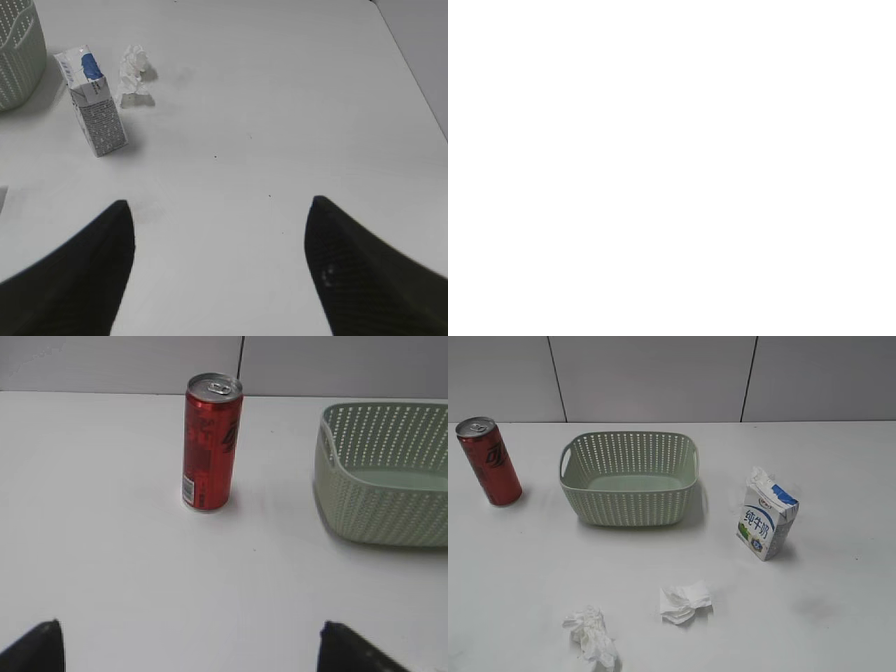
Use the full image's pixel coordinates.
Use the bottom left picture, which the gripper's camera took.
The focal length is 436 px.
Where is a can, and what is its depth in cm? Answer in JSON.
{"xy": [211, 442], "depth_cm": 44.2}
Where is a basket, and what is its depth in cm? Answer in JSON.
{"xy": [394, 473], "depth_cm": 55.4}
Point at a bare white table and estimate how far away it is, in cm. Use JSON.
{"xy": [100, 568], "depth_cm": 45.4}
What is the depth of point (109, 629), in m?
0.404
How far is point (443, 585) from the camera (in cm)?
44.0
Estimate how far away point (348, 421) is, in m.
0.518
